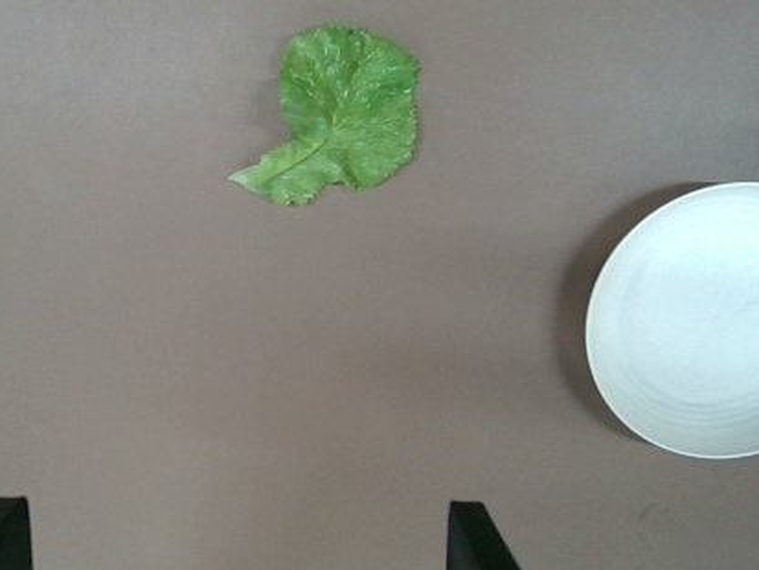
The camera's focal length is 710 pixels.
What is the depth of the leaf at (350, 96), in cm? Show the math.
True size ≈ 14.1 cm
Opposite edges: (305, 203), (376, 37)
Size in the image = sqrt((376 - 305)^2 + (203 - 37)^2) = 181 px
Distance from the camera = focal length * true size / size in the image = 710 * 14.1 / 181 = 55.3 cm
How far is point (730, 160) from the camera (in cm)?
56.1
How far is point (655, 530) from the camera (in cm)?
62.3
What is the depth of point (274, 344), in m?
0.614
